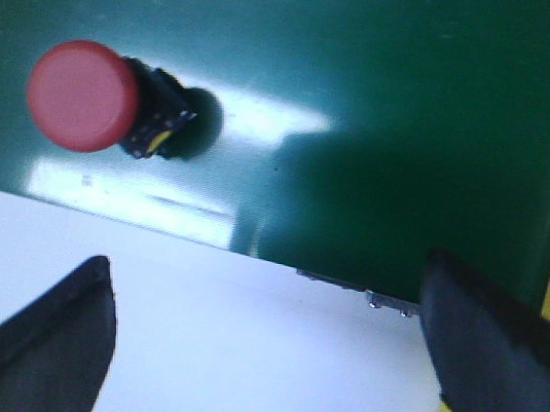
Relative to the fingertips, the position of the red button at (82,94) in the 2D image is higher.
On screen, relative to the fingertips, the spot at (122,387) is lower.
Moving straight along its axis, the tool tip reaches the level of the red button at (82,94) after 0.076 m.
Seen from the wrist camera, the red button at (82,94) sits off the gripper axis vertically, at 0.028 m up.
